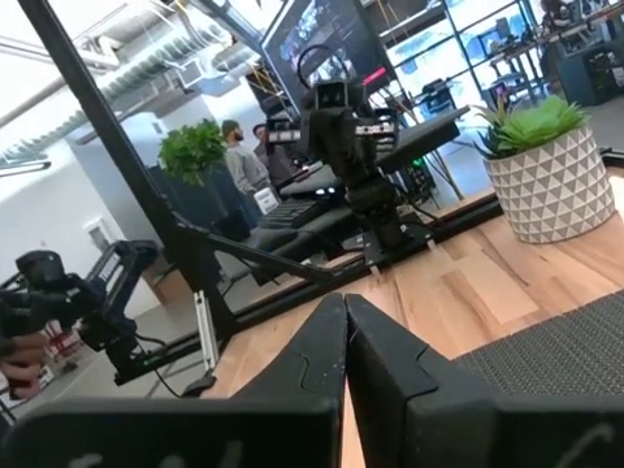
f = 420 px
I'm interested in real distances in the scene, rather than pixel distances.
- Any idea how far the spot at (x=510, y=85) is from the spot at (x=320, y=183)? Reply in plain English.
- It's about 4.58 metres.
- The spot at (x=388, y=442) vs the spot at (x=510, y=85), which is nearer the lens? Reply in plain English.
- It's the spot at (x=388, y=442).
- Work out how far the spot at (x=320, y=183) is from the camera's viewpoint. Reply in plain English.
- Close to 1.25 metres.
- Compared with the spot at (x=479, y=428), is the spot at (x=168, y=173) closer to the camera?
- no
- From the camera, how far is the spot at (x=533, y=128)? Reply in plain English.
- Looks like 0.51 metres.
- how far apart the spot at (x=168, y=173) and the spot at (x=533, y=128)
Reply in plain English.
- They're about 1.14 metres apart.
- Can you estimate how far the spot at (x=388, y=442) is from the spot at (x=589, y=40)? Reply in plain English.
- Roughly 5.52 metres in a straight line.
